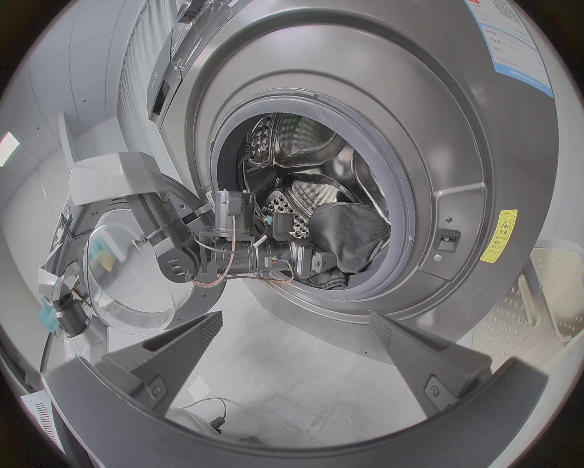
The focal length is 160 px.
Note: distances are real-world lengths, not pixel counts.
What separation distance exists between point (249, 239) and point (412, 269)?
0.675ft

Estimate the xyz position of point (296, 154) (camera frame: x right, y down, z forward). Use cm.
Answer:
(1.4, -24.8, 46.2)

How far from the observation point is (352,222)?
29.5 cm

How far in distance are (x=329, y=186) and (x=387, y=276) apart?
34.4 cm

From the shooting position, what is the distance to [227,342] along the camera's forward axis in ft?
1.811

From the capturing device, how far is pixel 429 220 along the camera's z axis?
110 mm

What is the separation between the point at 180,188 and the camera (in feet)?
0.891

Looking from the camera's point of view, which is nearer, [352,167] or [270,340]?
[352,167]

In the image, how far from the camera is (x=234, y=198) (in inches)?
7.38

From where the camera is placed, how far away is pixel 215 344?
552 millimetres

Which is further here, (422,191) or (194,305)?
(194,305)

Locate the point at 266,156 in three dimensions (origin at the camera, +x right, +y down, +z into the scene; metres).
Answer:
(-0.087, -0.260, 0.501)

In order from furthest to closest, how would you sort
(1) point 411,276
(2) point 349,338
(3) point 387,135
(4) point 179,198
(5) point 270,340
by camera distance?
(5) point 270,340, (2) point 349,338, (4) point 179,198, (1) point 411,276, (3) point 387,135

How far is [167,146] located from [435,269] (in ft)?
1.722

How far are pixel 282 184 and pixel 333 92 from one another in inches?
18.93

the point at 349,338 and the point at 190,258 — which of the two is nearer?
the point at 190,258

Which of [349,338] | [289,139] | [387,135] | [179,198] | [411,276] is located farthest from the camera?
[289,139]

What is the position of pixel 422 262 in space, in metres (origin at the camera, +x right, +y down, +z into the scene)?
(0.135, 0.030, 0.133)

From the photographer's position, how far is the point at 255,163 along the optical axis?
1.594 ft

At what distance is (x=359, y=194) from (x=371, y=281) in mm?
283

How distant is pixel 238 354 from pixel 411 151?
726mm

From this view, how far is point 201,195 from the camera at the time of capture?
31.6cm

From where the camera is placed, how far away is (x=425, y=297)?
0.496 ft
